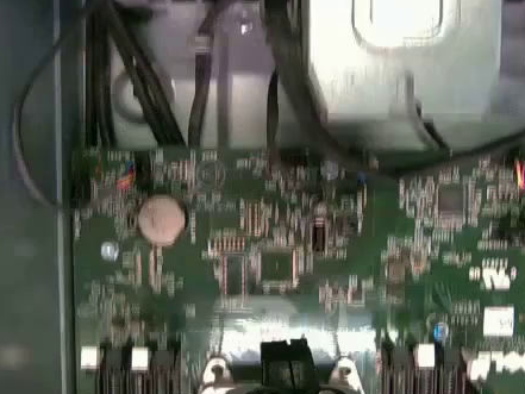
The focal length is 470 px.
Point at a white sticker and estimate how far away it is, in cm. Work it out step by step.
Location: (498, 318)
Edges: (483, 321), (513, 321)
Size in pixels = 513 - 483 = 30 px
Real size: about 1.3 cm
Depth = focal length * real size / size in pixels = 470 * 1.3 / 30 = 20.4 cm
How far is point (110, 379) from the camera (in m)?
0.205
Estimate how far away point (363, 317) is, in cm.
20.4
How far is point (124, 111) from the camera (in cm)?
21.7
